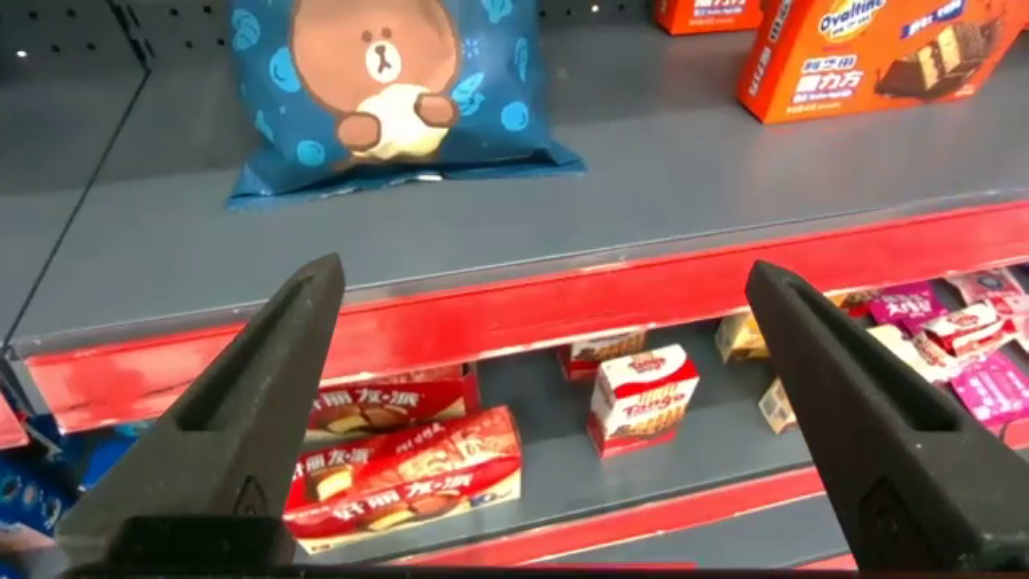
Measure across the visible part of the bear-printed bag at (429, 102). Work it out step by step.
Real span ~ 16.8 cm
Edge pixels: (246, 102), (544, 102)
Span in pixels = 544 - 246 = 298 px
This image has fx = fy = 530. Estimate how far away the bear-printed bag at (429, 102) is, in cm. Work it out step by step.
Distance = focal length * real span / span in pixels = 530 * 16.8 / 298 = 29.9 cm
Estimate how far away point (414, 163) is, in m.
0.317
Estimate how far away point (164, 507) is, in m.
0.063
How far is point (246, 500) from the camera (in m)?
0.075
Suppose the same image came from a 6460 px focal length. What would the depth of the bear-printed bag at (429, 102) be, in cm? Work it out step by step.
Distance = focal length * real span / span in pixels = 6460 * 16.8 / 298 = 364.2 cm
